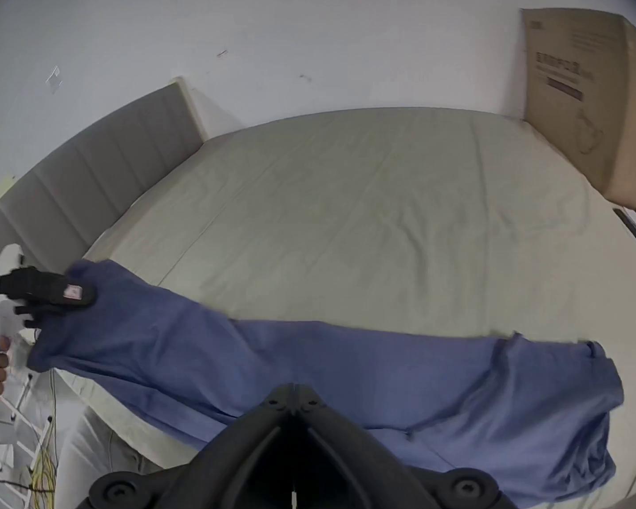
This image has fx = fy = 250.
(1) How far off is pixel (239, 196) from whoever took this picture? Measure in cm. Number only.
Solution: 53.1
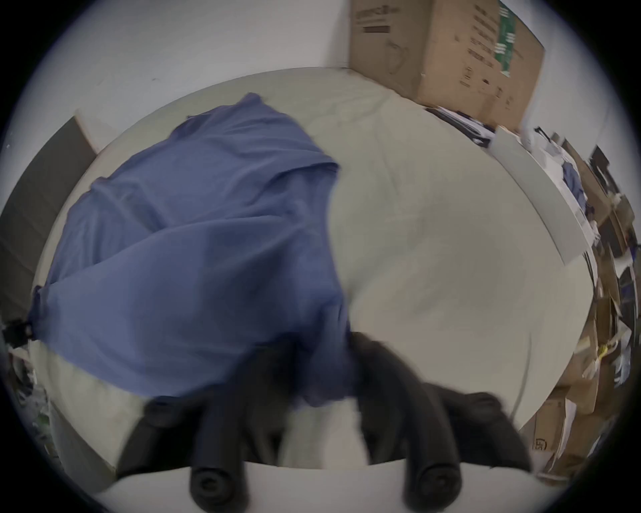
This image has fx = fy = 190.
(2) How far off is pixel (468, 157) from whoever took this picture? Measure in cm. Number only.
Solution: 21.7
